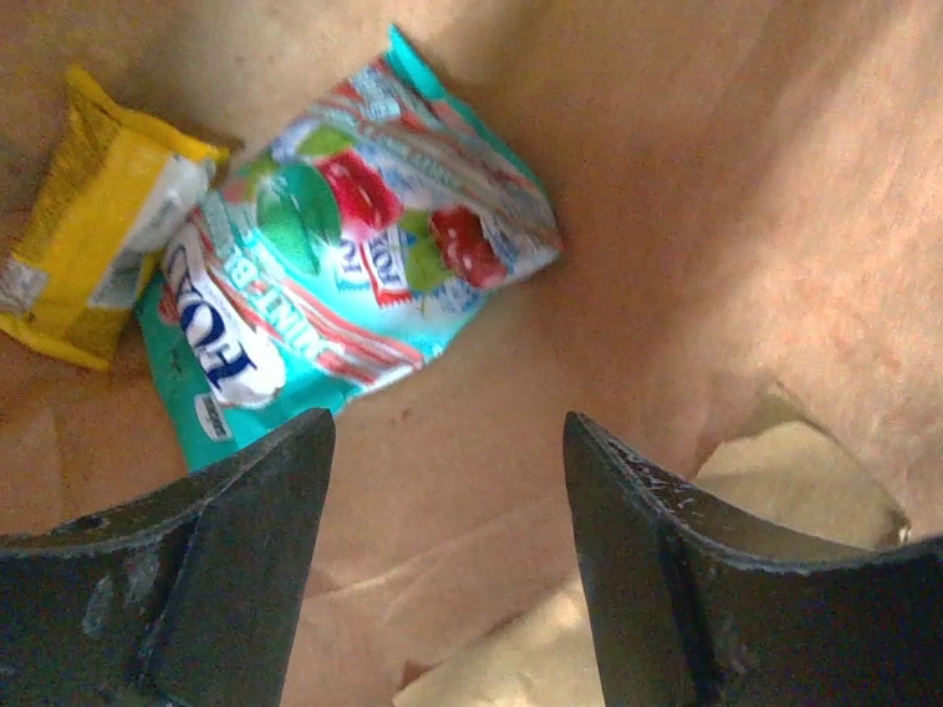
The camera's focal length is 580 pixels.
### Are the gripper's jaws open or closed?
The gripper's jaws are open, with a gap between them.

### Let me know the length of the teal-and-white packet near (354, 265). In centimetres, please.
16.4 centimeters

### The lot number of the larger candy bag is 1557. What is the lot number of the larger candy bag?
1557

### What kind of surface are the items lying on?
They are lying on a plain brown surface that looks like paper or cardboard.

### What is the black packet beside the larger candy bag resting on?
That packet is yellow, not black; it's on a brown surface.

